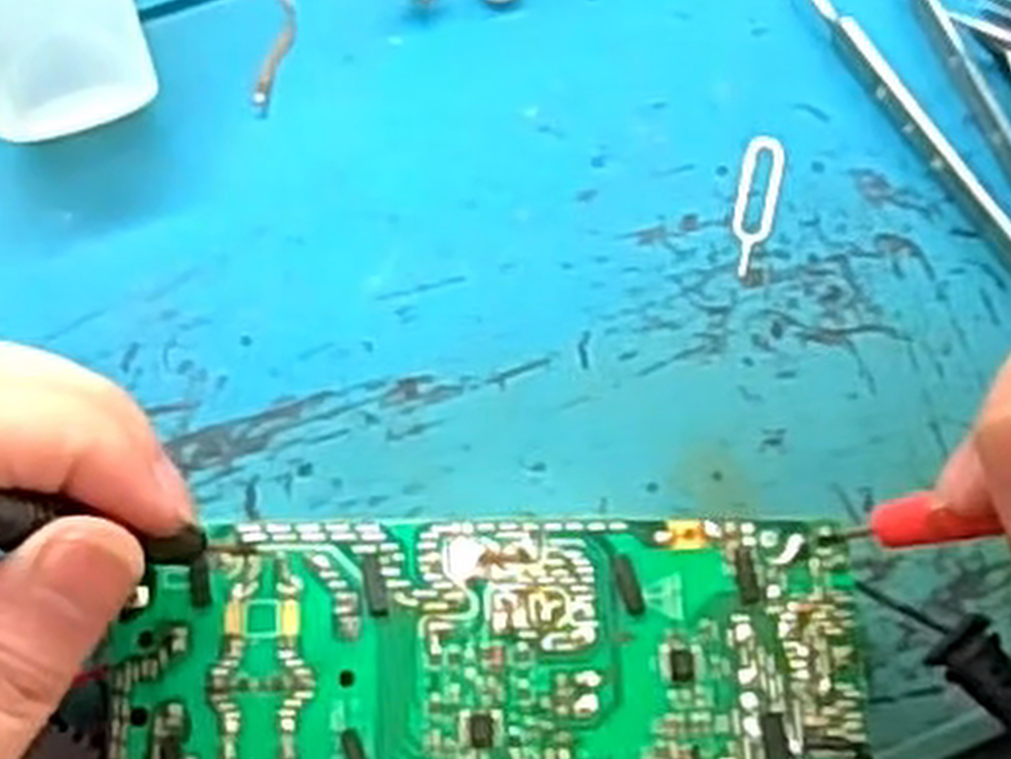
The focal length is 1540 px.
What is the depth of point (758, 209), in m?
0.330
